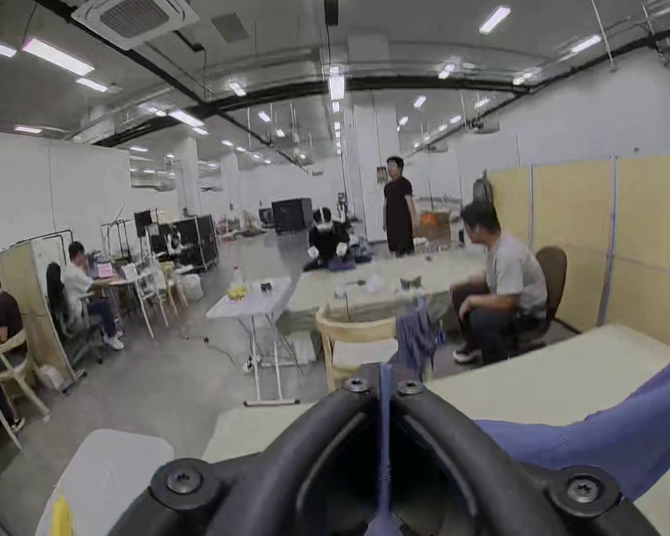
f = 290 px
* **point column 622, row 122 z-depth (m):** 3.04
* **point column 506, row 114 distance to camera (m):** 7.07
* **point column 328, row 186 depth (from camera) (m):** 7.78
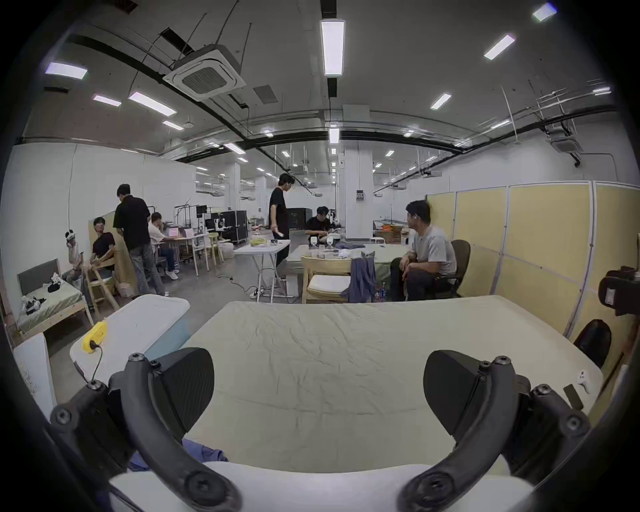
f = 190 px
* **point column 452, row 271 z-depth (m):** 1.36
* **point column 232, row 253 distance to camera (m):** 4.52
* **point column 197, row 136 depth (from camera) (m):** 5.72
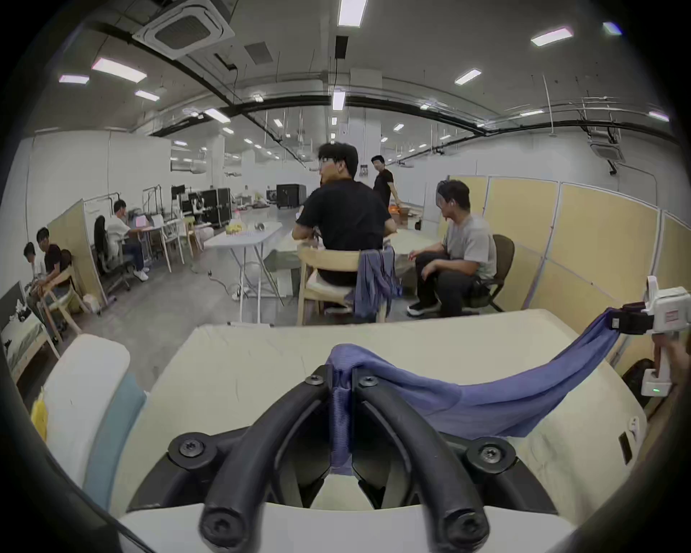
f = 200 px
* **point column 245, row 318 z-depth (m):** 1.60
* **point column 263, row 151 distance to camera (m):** 6.22
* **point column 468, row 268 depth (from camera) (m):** 1.09
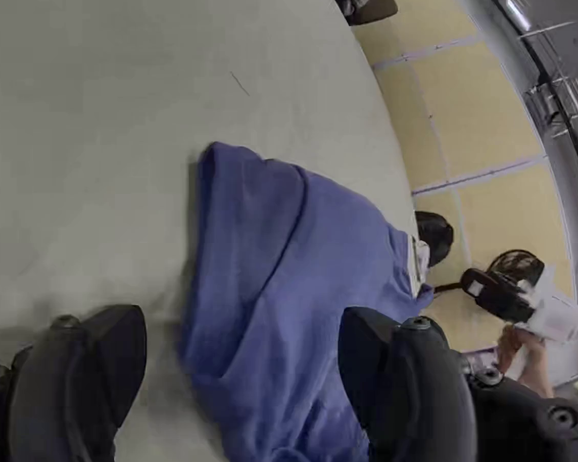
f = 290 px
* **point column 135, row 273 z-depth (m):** 0.10
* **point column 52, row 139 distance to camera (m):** 0.08
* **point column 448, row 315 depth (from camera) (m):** 1.54
